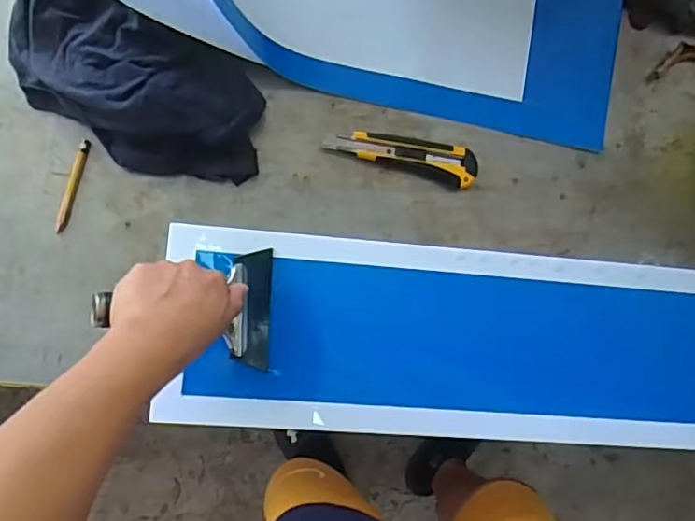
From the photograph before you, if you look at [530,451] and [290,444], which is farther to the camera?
[530,451]

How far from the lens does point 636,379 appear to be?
779 mm

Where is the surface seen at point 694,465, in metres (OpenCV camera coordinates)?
(0.840, 0.496, 1.444)

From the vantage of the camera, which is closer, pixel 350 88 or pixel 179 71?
pixel 179 71

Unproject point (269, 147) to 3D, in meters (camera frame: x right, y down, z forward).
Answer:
(-0.083, -0.120, 0.635)

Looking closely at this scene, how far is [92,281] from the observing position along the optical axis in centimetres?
60.2

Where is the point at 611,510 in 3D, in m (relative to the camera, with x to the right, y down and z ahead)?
(0.619, 0.587, 1.401)

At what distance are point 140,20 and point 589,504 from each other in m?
1.381

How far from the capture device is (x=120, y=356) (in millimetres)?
402

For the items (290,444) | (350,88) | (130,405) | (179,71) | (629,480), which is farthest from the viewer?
(629,480)

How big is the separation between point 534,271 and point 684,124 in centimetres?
25.1

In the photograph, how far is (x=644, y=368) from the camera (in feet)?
2.531

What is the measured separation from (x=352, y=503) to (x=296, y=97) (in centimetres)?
44.9

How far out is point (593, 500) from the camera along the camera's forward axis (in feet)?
4.575

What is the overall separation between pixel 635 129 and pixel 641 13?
134 mm

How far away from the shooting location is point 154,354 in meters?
0.430

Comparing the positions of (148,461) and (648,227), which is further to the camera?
(148,461)

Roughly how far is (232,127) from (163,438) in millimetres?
900

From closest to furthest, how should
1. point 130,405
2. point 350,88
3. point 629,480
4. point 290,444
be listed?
point 130,405, point 350,88, point 290,444, point 629,480

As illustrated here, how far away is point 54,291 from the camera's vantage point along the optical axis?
1.957ft

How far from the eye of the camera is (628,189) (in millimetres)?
674

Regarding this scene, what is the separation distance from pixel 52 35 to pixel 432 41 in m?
0.392

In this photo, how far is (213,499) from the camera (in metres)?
1.286
